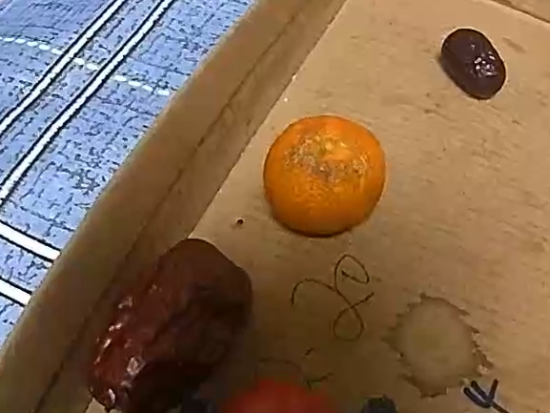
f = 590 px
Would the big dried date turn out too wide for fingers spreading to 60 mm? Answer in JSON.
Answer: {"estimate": false}
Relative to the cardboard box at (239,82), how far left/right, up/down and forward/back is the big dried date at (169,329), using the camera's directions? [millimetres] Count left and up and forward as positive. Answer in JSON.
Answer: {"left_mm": 11, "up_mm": -66, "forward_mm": -42}
